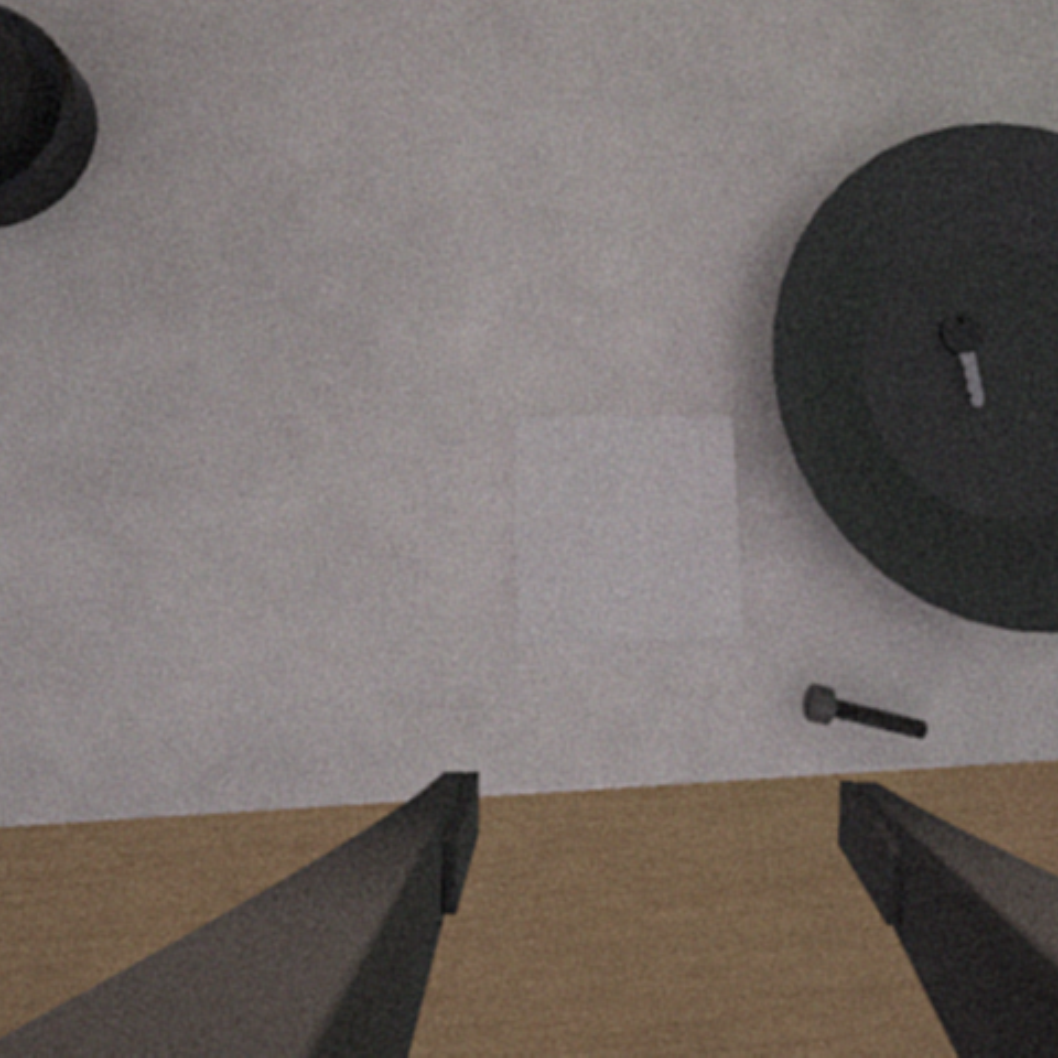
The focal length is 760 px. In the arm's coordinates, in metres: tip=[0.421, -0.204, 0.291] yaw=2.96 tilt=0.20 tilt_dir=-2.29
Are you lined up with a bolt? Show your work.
Bolt: at (854, 713)
Where the gripper would land: (559, 651)
Error right in the image ≈ 0.118 m
Error up in the image ≈ -0.021 m
Image right, in the arm's axes = (cos(yaw), sin(yaw)) = (cos(2.96), sin(2.96)) = (-0.984, 0.181)
Image up, in the arm's axes = (-sin(yaw), cos(yaw)) = (-0.181, -0.984)
Move = error right × image right + error up × image up = 0.118 × (-0.984, 0.181) + (-0.021) × (-0.181, -0.984) = (-0.112, 0.042) m
New position = tip + move = (0.421, -0.204) + (-0.112, 0.042) = (0.309, -0.162) m
Length of the move = √((-0.112)² + 0.042²) = 0.120 m
Lined up (within 0.02 m)? 0.120 ≥ 0.02, so no
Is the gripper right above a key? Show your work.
Key: at (964, 349)
Where the gripper would land: (559, 651)
Error right in the image ≈ 0.174 m
Error up in the image ≈ 0.133 m
Image right, in the arm's axes = (cos(yaw), sin(yaw)) = (cos(2.96), sin(2.96)) = (-0.984, 0.181)
Image up, in the arm's axes = (-sin(yaw), cos(yaw)) = (-0.181, -0.984)
Move = error right × image right + error up × image up = 0.174 × (-0.984, 0.181) + 0.133 × (-0.181, -0.984) = (-0.195, -0.099) m
New position = tip + move = (0.421, -0.204) + (-0.195, -0.099) = (0.226, -0.303) m
Length of the move = √((-0.195)² + (-0.099)²) = 0.219 m
Lined up (within 0.02 m)? 0.219 ≥ 0.02, so no
